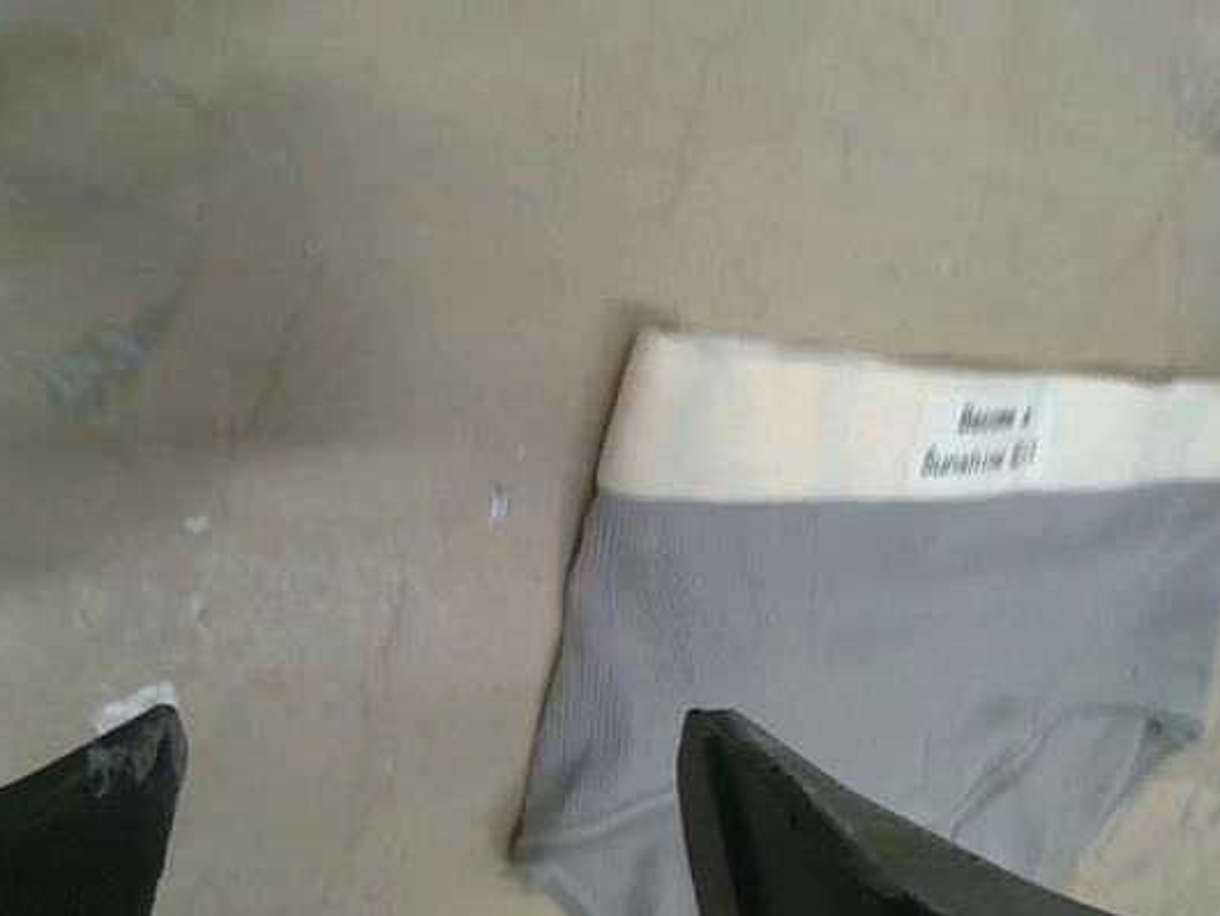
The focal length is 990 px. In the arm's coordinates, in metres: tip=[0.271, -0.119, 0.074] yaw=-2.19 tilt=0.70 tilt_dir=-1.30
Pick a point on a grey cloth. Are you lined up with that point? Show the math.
Grey cloth: pixel (960, 644)
Where the gripper would land if it went straight down: (316, 600)
Gap right in the picture ≈ 0.210 m
Gap up in the picture ≈ -0.050 m
Picture right, in the arm's axes = (cos(yaw), sin(yaw)) = (cos(-2.19), sin(-2.19)) = (-0.580, -0.814)
Picture up, in the arm's axes = (-sin(yaw), cos(yaw)) = (0.814, -0.580)
Move = gap right × picture right + gap up × picture up = 0.210 × (-0.580, -0.814) + (-0.050) × (0.814, -0.580) = (-0.162, -0.142) m
Goal = tip + move = (0.271, -0.119) + (-0.162, -0.142) = (0.109, -0.261) m
Distance to move = √((-0.162)² + (-0.142)²) = 0.215 m
Lined up (within 0.02 m)? 0.215 ≥ 0.02, so no
